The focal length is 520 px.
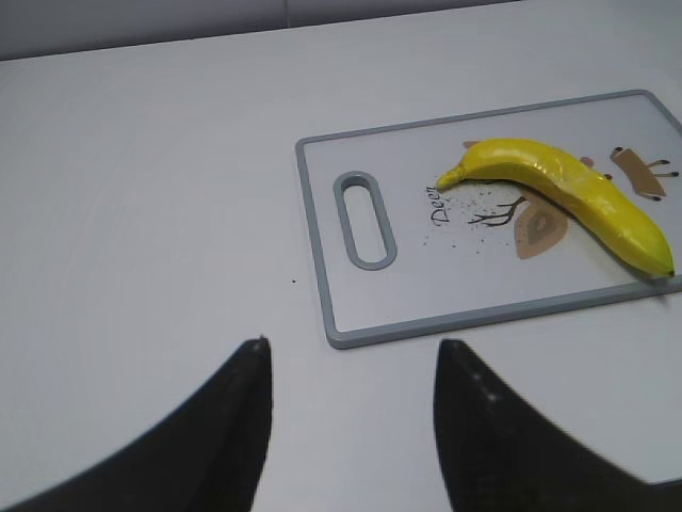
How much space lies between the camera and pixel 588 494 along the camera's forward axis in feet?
0.21

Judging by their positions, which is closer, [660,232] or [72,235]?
[660,232]

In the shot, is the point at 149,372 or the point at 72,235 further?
the point at 72,235

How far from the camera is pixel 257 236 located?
43.8 centimetres

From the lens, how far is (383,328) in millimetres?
372

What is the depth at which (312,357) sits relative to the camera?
0.37 meters

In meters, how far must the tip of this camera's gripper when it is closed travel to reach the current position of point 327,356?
0.25

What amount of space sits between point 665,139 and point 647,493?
1.670 ft

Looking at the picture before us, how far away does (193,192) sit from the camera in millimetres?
473

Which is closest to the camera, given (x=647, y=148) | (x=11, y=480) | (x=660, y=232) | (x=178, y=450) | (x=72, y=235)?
(x=178, y=450)

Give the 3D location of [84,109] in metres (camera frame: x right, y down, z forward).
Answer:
(-0.271, -0.137, 0.552)

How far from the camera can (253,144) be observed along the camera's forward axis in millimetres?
510

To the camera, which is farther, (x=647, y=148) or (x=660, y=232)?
(x=647, y=148)

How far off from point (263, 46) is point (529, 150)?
0.34 m

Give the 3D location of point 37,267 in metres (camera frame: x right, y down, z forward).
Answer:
(-0.247, 0.022, 0.426)

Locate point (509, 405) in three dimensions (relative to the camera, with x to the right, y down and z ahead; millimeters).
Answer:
(29, 29, 92)

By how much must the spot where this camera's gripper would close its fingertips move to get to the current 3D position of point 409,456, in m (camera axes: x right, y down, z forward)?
(0.039, 0.101, 0.205)

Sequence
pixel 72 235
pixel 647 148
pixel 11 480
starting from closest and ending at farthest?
pixel 11 480 < pixel 72 235 < pixel 647 148

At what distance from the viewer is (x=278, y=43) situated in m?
0.62

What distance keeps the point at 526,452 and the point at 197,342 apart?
0.33 meters

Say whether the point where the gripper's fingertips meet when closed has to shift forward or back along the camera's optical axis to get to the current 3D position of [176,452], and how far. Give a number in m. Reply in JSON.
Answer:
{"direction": "back", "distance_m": 0.044}

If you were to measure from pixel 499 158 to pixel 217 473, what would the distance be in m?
0.40

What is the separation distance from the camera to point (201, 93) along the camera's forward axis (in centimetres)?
56.4

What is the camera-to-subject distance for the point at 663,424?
1.090 ft

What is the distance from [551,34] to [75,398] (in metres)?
0.60

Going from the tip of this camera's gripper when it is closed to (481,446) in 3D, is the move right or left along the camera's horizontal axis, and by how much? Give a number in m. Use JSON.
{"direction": "right", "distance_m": 0.024}
